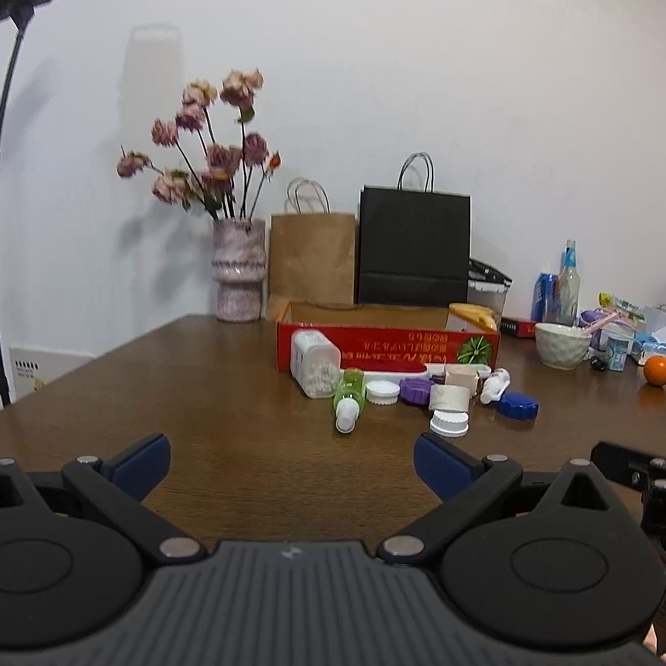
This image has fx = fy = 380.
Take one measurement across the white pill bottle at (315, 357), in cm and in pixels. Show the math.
Real size ≈ 8.6 cm
Edges: (315, 330), (315, 398)
Size in pixels = 398 − 330 = 68 px
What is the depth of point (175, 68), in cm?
86.3
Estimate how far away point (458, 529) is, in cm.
6.3
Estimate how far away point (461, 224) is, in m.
0.781
